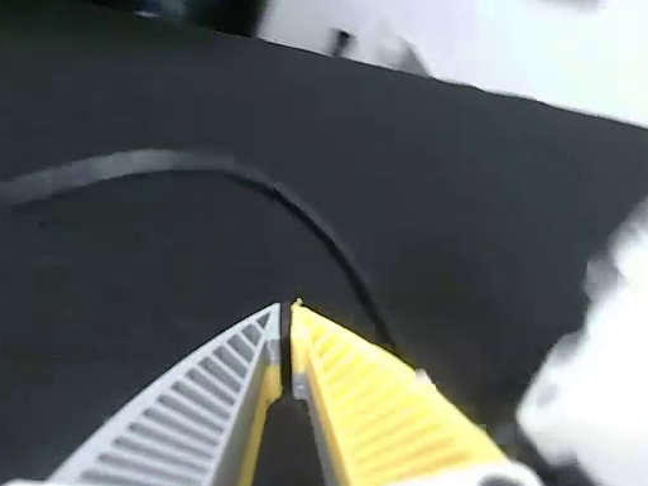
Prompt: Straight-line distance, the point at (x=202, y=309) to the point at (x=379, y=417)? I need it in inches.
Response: That's roughly 6.5 inches.

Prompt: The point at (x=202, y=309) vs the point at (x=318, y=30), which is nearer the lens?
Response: Closer: the point at (x=202, y=309)

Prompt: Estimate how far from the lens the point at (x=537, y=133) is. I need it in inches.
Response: 18.9 inches or so.

